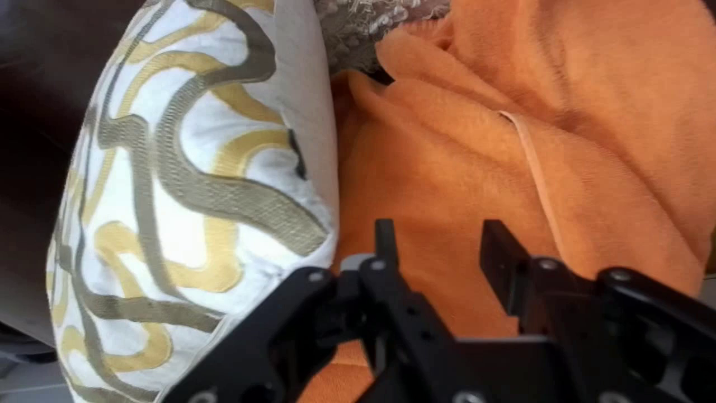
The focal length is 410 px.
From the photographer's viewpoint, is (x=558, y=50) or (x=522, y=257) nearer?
(x=522, y=257)

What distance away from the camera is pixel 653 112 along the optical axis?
334 millimetres

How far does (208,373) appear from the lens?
0.274ft

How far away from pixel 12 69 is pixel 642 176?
75.9 centimetres

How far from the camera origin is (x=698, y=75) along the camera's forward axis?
1.069 feet

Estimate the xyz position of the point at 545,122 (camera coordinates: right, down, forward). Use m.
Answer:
(0.157, -0.069, 0.351)

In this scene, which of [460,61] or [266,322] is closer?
[266,322]

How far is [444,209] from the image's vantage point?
359mm

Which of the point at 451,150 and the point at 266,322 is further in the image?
the point at 451,150

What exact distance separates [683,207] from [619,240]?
0.067 m

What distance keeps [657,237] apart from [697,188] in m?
0.057

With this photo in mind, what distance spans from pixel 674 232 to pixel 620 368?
318 mm

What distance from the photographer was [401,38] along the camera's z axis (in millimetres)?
425

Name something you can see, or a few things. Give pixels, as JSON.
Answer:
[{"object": "pillow", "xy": [184, 184]}]

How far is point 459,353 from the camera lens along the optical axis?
0.080m

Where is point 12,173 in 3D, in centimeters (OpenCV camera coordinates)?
(-41.5, -3.5, 48.9)

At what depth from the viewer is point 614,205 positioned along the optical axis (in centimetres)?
32.1

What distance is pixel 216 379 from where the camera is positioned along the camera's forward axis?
0.082 meters
